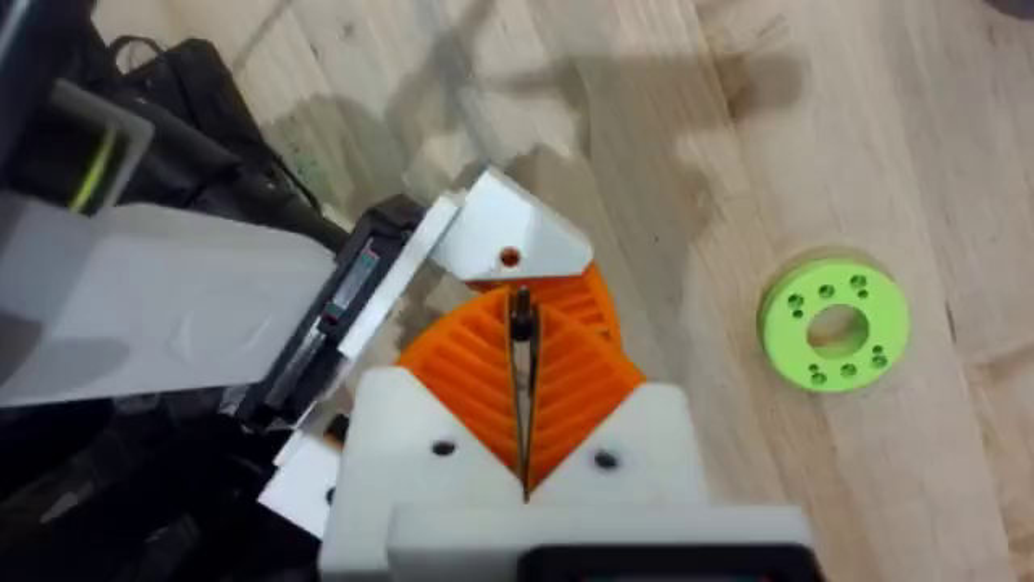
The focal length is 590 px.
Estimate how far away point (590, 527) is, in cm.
10.0
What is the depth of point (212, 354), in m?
0.190
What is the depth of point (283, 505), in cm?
25.1
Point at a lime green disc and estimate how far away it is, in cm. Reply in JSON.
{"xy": [834, 306], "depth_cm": 38.9}
